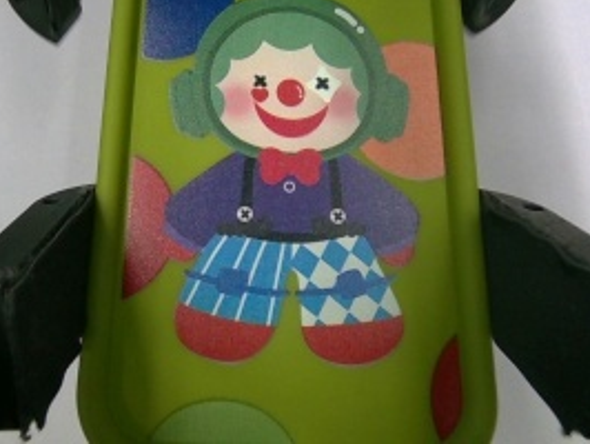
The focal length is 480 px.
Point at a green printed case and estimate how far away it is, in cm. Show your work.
Position in the image: (289, 305)
Edge pixels: (100, 177), (473, 177)
Size in the image = 473 − 100 = 373 px
Actual size ≈ 6.3 cm
Depth = focal length × actual size / size in the image = 480 × 6.3 / 373 = 8.1 cm
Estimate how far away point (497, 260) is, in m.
0.08
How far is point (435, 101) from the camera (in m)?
0.09
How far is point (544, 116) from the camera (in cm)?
19.8
